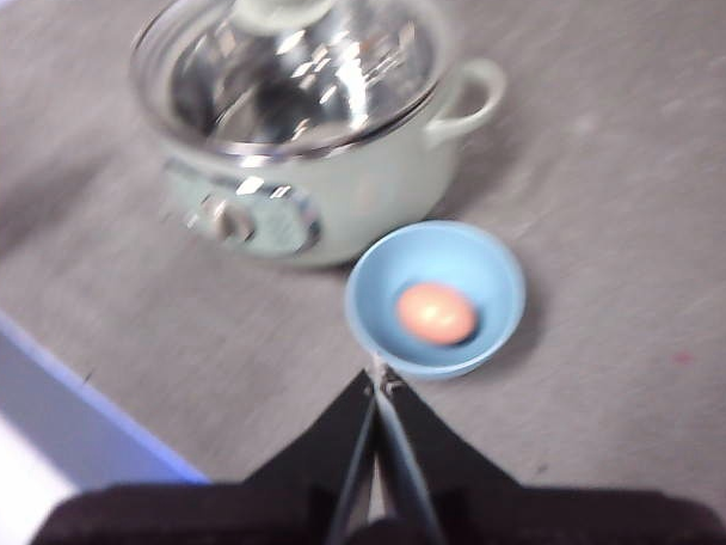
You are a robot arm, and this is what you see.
For this image, determine the depth of the point at [522, 160].
50.1 cm

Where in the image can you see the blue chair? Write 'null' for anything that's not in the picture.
null

which one is more distant the egg or the point at [576, 490]
Write 'null' for anything that's not in the picture.
the egg

what depth is the point at [413, 190] at
40.7 cm

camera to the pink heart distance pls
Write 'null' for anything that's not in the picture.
null

